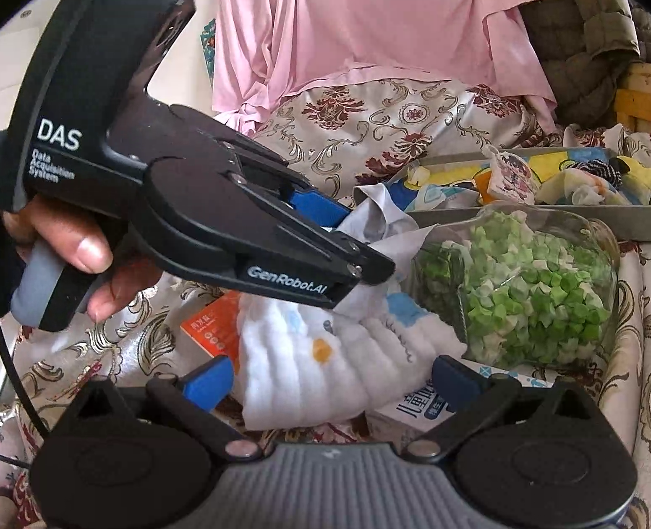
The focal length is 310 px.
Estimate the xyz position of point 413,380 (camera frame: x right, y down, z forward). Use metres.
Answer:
(0.044, 0.057, 0.143)

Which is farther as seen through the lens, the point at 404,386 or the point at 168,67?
the point at 168,67

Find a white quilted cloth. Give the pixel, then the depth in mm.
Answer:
(321, 369), 146 mm

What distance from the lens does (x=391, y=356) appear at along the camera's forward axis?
0.14m

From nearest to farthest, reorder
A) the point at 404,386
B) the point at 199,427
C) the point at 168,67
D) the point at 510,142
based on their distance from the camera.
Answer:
the point at 199,427 → the point at 404,386 → the point at 510,142 → the point at 168,67

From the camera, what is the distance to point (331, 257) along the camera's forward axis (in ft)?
0.39

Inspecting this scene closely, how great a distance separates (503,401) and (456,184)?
1.421 feet

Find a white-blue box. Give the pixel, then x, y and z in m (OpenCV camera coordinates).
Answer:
(418,411), at (0.045, 0.071, 0.134)

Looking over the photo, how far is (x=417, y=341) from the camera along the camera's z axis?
0.15 meters

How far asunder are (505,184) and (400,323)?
21.5 cm

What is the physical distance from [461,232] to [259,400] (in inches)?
6.84

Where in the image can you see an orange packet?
(212, 327)

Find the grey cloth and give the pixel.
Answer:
(380, 218)

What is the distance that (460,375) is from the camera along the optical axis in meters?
0.10

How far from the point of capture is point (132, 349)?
0.715 ft

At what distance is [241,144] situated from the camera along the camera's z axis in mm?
158

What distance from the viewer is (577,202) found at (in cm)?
20.3

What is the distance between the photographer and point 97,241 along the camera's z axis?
3.76 inches

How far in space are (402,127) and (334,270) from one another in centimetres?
53.2

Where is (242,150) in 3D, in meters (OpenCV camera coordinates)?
(-0.044, -0.061, 0.154)

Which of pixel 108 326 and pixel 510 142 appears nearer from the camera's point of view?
pixel 108 326
